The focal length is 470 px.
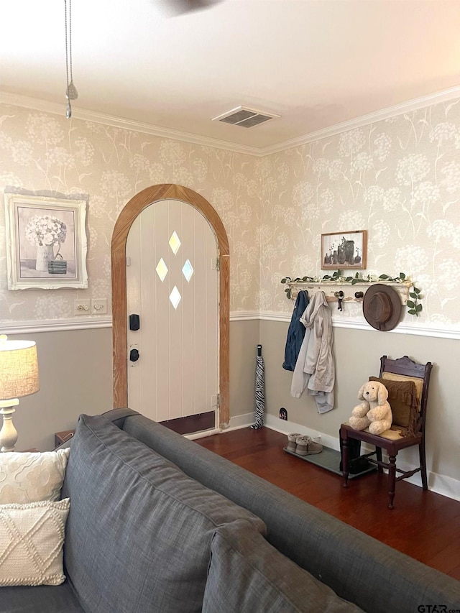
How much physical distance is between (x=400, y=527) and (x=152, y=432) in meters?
1.76

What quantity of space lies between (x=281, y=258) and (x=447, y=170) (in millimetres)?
1675

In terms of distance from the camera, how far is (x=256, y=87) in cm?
308

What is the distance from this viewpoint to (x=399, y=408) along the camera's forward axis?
3.24 m

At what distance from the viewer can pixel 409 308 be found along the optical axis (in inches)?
134

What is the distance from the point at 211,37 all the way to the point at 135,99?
1.03m

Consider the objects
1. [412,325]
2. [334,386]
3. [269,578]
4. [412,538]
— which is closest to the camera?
[269,578]

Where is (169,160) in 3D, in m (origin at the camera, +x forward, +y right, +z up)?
(3.99, -0.51, 1.24)

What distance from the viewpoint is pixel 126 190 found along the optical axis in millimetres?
3752

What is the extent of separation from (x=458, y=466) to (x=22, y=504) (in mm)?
2727

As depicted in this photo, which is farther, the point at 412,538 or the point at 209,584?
the point at 412,538

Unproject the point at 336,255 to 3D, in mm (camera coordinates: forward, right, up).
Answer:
(3904, 879, 423)

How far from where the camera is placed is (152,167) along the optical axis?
3887mm

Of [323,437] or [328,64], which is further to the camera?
[323,437]

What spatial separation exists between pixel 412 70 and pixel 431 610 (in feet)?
9.38

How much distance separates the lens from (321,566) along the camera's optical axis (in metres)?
1.18

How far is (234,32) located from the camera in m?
2.38

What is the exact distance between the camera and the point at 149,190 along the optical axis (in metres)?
3.87

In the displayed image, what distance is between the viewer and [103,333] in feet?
12.1

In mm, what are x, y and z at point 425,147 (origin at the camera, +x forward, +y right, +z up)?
(3281, 1365, 1107)

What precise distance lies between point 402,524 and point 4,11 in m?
3.46

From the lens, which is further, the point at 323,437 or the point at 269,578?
the point at 323,437

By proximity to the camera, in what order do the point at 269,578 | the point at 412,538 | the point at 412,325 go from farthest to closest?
the point at 412,325
the point at 412,538
the point at 269,578
